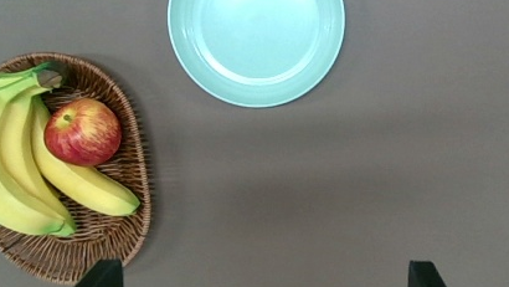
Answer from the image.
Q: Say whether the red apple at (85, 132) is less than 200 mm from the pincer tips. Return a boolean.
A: False
